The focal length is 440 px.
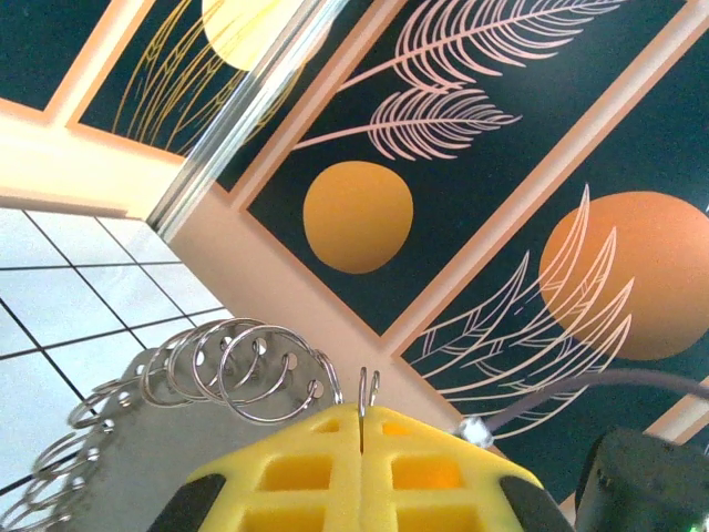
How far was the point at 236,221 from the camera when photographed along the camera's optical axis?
74.4 cm

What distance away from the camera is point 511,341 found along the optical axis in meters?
0.637

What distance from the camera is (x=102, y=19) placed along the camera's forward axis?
0.454 m

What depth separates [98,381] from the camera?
389 millimetres

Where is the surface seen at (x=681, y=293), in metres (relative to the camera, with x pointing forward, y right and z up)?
(0.576, 0.438, -0.033)

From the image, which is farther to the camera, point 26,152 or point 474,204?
point 474,204

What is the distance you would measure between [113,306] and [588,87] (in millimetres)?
666

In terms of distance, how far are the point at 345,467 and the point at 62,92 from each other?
22.20 inches

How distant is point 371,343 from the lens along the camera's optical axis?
0.691m

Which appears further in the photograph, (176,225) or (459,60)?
(176,225)

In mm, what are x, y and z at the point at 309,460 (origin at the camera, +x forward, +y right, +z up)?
(71, -7, -31)

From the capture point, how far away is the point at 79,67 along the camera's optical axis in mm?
470

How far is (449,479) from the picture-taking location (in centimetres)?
7.1

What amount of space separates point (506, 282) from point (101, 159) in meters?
0.587

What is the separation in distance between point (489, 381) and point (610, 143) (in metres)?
0.373

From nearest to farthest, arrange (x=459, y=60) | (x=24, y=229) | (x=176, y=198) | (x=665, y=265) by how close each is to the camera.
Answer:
(x=24, y=229) < (x=665, y=265) < (x=459, y=60) < (x=176, y=198)

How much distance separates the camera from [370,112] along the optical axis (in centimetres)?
67.6

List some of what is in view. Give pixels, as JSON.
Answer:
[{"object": "keyring", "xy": [255, 371]}]
